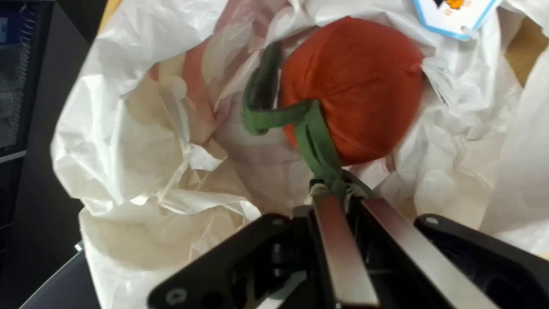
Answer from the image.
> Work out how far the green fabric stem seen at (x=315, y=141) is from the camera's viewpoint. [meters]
approx. 0.147 m
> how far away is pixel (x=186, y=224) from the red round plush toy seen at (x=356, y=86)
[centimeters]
approx. 18.8 cm
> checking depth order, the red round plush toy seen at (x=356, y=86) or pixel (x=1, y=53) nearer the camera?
the red round plush toy seen at (x=356, y=86)
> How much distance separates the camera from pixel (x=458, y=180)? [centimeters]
approx. 16.0 cm
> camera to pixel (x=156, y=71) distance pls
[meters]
approx. 0.211 m
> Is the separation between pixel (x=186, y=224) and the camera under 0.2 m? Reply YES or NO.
NO
